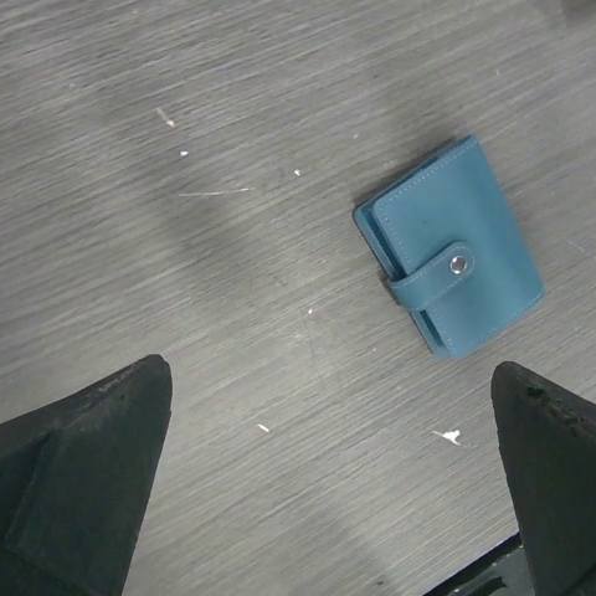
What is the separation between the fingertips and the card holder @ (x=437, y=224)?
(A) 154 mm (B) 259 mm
(A)
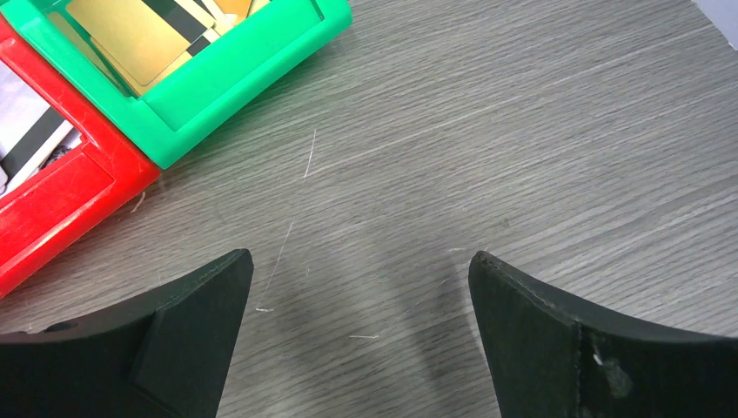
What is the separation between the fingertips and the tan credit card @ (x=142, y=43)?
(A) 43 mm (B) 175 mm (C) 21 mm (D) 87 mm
(B)
